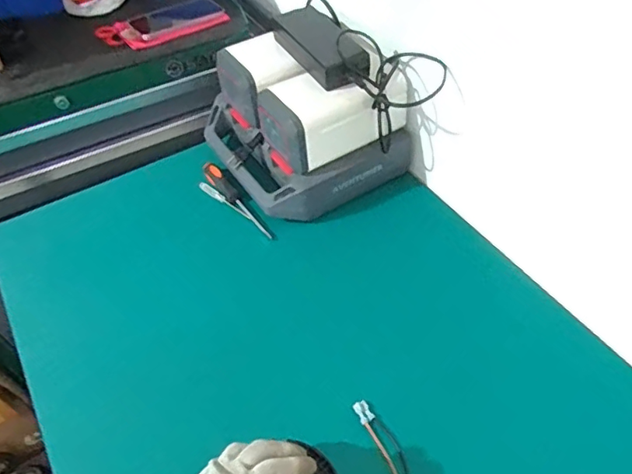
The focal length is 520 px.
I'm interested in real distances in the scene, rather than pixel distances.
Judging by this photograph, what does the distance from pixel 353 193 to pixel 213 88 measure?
35.4 cm

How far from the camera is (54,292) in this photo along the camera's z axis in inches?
30.82

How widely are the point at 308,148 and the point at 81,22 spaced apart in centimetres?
54.3

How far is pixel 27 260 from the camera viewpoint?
0.784 m

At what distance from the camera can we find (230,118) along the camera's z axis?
89.1 cm

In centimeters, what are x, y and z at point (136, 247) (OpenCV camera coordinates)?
(-27.2, 1.6, 83.3)

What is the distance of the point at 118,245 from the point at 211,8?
469 millimetres

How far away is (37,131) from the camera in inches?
33.74

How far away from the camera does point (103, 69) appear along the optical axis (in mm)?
881

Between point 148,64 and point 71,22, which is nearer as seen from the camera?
point 148,64

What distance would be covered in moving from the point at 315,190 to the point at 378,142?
11.8 centimetres

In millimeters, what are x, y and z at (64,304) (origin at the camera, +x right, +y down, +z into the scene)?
(-354, 96, 781)

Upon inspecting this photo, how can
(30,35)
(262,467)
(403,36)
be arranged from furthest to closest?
(403,36), (30,35), (262,467)

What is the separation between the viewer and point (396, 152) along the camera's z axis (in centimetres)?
79.0

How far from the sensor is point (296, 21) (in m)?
0.835

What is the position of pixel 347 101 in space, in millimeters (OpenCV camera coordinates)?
(44, -184, 709)

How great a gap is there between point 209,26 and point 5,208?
0.456 m

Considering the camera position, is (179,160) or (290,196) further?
(179,160)

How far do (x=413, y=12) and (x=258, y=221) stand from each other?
0.591 meters

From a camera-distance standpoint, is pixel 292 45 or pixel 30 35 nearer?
pixel 292 45

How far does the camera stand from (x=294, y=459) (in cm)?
45.5

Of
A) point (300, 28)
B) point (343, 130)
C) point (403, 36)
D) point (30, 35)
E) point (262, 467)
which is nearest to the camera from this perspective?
point (262, 467)

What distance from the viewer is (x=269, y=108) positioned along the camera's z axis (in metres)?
0.736
